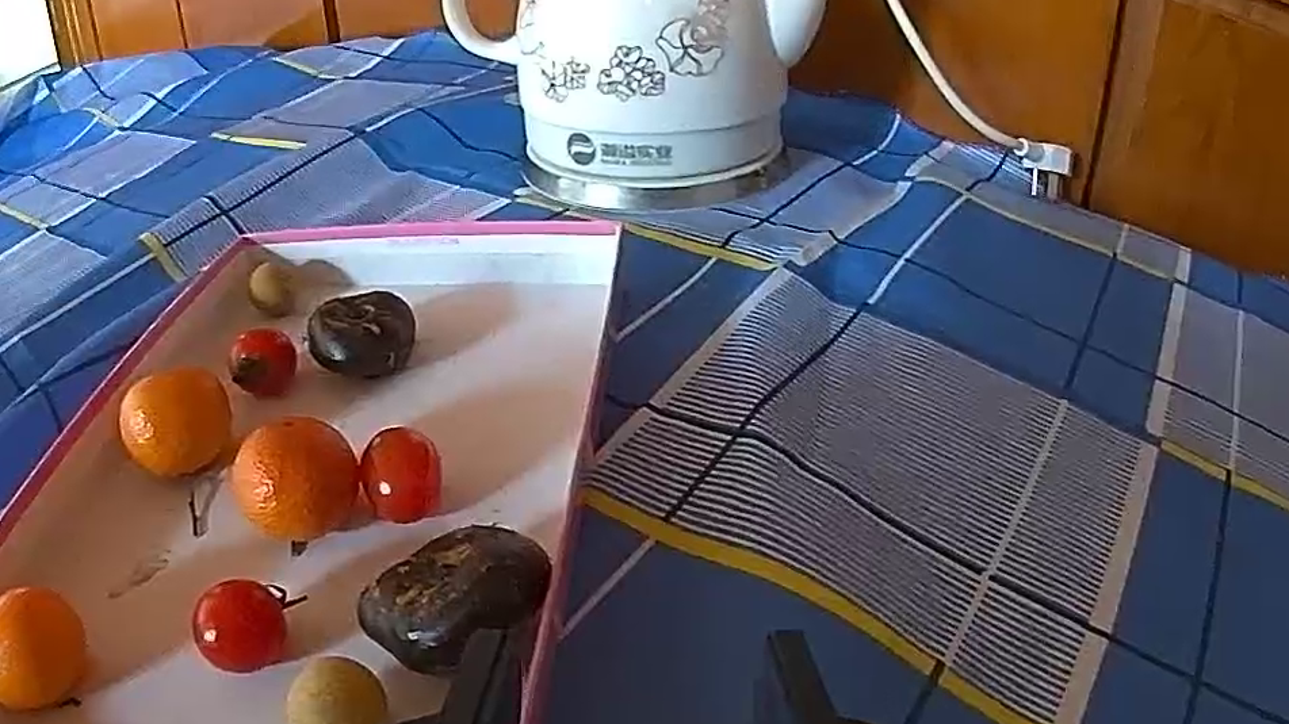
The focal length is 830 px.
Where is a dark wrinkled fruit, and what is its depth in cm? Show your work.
Location: (484, 575)
Opposite edges: (382, 646), (532, 540)
Apparent span = √((532 − 382)² + (646 − 540)²) = 184 px
Actual span ≈ 4.6 cm
Depth = focal length × actual span / apparent span = 830 × 4.6 / 184 = 20.7 cm
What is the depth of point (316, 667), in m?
0.187
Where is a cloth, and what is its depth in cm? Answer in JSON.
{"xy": [1161, 546], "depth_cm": 24.5}
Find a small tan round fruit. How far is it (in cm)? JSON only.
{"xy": [340, 704], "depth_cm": 18.1}
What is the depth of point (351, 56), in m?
0.715
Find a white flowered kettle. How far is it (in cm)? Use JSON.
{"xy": [656, 45], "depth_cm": 37.2}
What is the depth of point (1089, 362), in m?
0.323
